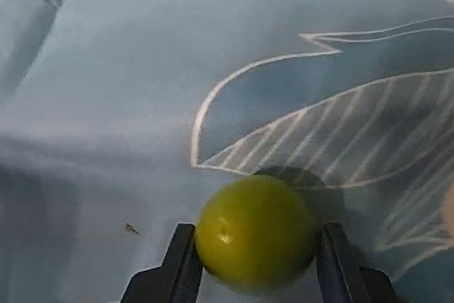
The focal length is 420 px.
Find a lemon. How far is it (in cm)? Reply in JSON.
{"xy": [257, 230], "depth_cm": 10.1}
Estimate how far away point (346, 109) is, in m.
0.116
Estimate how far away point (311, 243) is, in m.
0.108
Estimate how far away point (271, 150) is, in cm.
12.4
